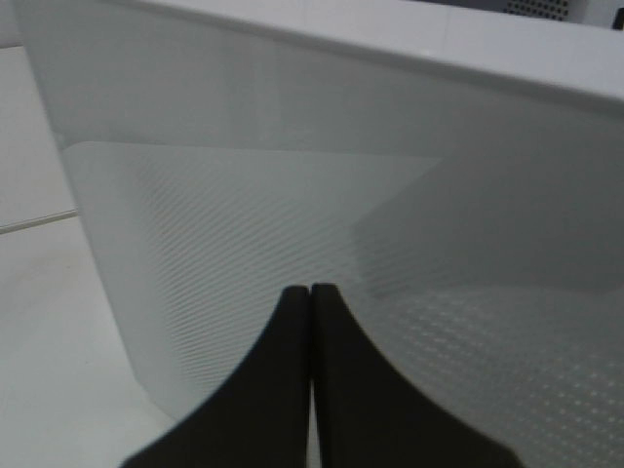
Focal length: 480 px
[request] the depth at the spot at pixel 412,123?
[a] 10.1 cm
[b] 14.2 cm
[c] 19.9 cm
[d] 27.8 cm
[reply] a
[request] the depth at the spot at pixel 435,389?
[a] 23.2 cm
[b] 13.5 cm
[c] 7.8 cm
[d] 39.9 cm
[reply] b
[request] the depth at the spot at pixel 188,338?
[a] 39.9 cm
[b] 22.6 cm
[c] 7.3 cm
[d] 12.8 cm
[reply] b
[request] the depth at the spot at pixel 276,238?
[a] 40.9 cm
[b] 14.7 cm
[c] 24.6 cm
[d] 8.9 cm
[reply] b
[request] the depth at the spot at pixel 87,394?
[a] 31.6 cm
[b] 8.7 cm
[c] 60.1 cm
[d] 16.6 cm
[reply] a
